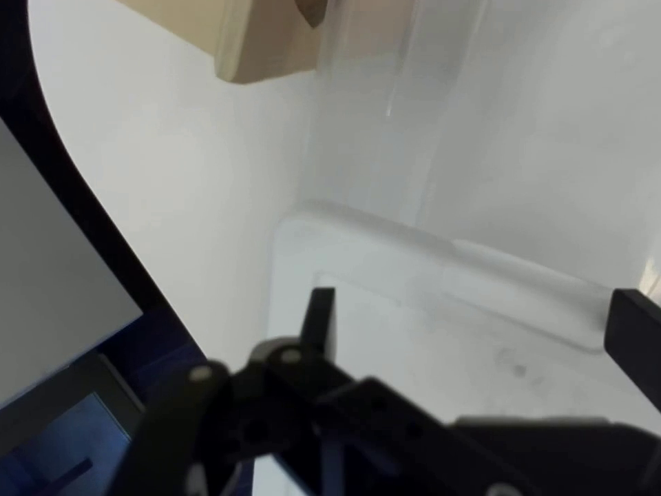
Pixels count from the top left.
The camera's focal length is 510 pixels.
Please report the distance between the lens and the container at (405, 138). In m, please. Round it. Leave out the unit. 0.29
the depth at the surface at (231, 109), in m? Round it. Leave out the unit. 0.34
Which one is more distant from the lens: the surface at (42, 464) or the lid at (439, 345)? surface at (42, 464)
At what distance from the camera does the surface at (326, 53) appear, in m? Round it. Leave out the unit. 0.21
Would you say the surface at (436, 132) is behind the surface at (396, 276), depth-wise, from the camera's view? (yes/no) yes
